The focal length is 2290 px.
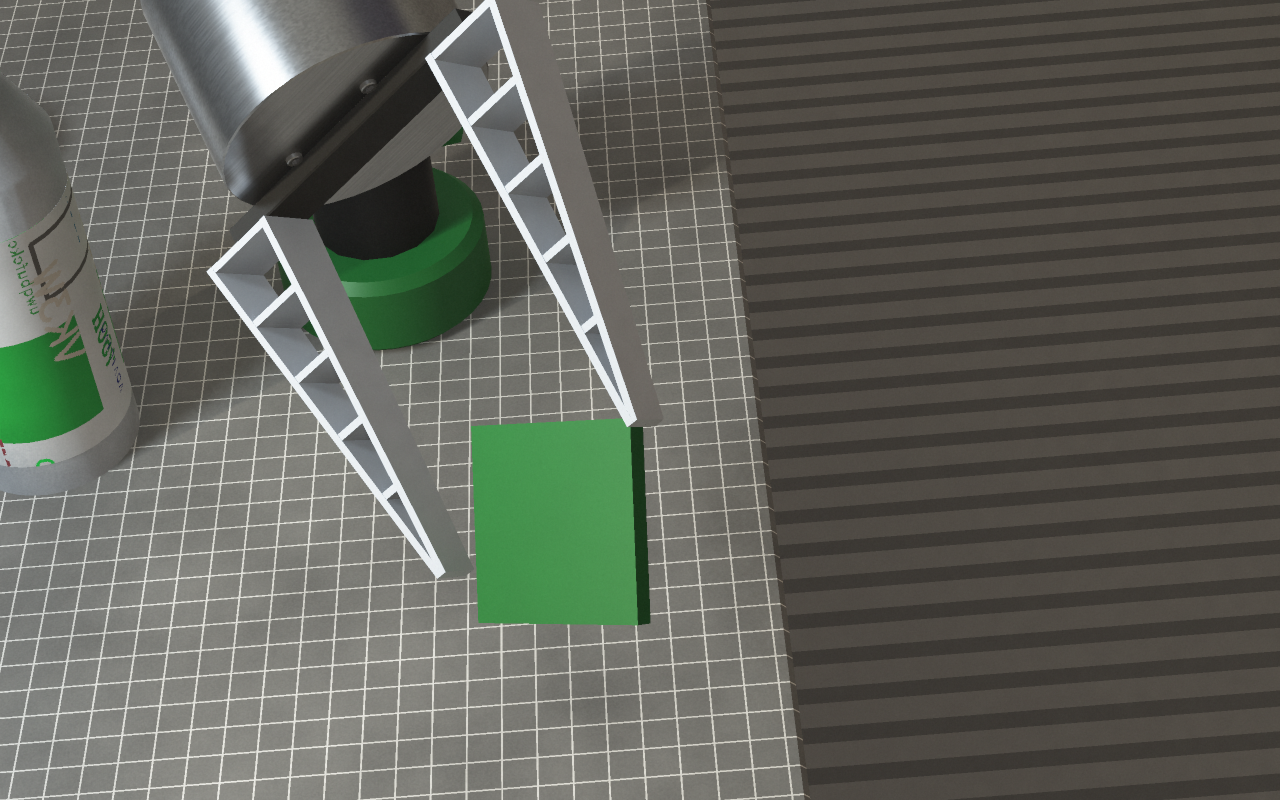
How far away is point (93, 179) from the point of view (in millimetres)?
993

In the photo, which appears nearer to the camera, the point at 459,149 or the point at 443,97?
the point at 443,97

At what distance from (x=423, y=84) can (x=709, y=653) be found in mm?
237

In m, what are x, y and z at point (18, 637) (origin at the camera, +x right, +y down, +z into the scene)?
(-0.217, 0.083, 0.802)

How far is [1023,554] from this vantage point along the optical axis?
187.5cm

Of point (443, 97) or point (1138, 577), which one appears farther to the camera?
point (1138, 577)

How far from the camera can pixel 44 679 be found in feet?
2.58

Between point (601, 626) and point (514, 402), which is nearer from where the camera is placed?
point (601, 626)

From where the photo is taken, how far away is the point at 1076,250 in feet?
7.05

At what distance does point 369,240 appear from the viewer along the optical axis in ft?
2.88

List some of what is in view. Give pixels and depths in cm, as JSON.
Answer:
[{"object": "tile", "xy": [561, 523], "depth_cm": 60.8}]

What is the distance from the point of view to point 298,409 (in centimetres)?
87.8

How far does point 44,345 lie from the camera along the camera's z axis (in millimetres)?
809

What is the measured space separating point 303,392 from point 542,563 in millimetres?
94

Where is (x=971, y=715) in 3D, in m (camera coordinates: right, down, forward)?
(0.254, 0.242, 1.758)

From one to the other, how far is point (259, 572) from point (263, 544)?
1.4cm

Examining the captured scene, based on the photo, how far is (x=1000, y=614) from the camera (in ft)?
6.00

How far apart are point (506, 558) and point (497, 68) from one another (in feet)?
1.50
